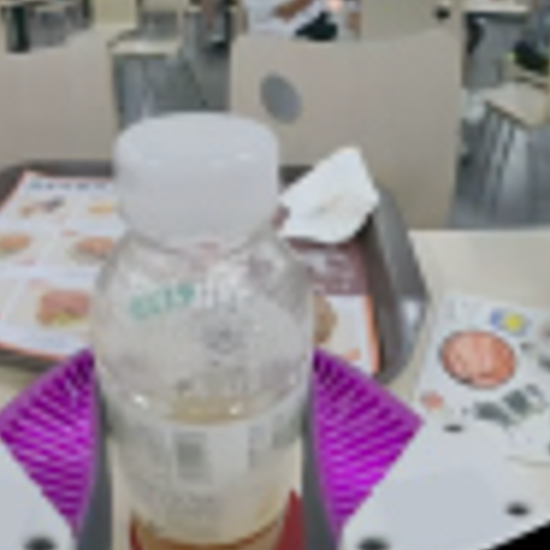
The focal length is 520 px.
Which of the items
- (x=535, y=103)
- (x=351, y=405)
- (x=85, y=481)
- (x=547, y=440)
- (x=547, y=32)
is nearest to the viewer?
(x=85, y=481)

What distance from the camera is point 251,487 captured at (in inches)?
5.28

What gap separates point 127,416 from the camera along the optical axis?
114 millimetres

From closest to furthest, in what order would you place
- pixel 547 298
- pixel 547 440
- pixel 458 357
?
pixel 547 440 < pixel 458 357 < pixel 547 298

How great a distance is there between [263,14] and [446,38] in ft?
6.04

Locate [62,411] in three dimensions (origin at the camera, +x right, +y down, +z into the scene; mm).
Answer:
(-47, 34, 110)

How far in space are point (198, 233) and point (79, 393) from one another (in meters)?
0.05

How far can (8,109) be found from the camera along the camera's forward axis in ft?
2.18

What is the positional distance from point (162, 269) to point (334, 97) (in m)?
0.64

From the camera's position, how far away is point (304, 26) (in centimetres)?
227.3

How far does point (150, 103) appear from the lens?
3186 millimetres

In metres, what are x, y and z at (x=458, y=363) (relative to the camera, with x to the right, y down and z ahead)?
(0.127, 0.066, 0.341)

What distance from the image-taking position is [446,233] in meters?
0.47

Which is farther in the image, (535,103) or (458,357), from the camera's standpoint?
(535,103)

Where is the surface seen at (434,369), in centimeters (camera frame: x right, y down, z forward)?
(10.9, 6.8, 33.9)

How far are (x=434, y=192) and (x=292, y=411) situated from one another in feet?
2.35

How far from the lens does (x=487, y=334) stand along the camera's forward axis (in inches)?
14.27

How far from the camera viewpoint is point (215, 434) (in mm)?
113

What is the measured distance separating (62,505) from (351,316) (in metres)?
0.31

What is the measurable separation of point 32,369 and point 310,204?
28.4 cm

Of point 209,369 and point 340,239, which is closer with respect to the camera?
point 209,369

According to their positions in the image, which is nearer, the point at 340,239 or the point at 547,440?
the point at 547,440

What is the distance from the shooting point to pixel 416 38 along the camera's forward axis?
672mm
